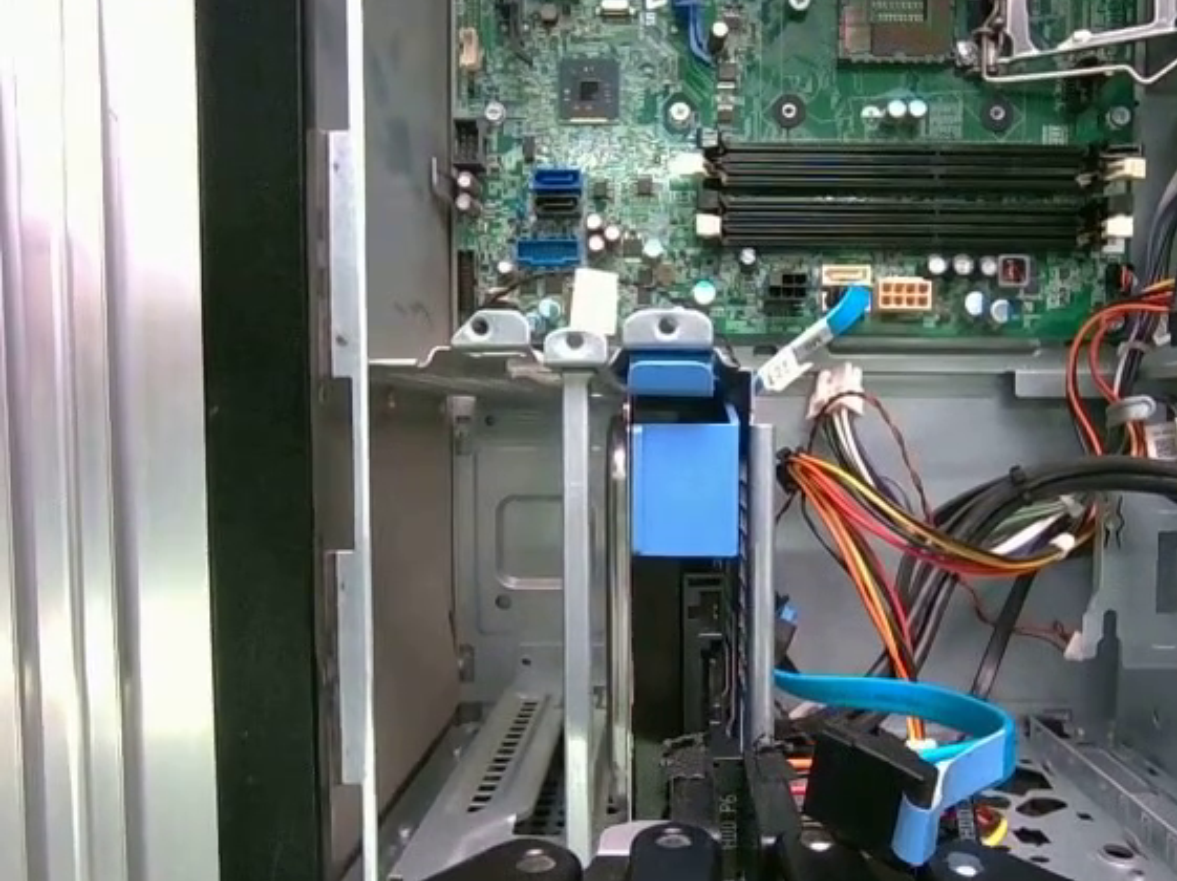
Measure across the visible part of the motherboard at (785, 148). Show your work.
Actual size ≈ 23.7 cm
Endpoints: (454, 148), (1123, 148)
Size in pixels = 1123 − 454 = 669 px
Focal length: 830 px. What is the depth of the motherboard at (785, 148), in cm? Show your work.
Distance from the camera = focal length × actual size ÷ size in pixels = 830 × 23.7 ÷ 669 = 29.4 cm
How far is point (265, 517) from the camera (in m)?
0.148
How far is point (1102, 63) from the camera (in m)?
0.291
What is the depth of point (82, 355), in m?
0.322
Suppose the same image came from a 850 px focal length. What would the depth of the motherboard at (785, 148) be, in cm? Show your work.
Distance from the camera = focal length × actual size ÷ size in pixels = 850 × 23.7 ÷ 669 = 30.1 cm
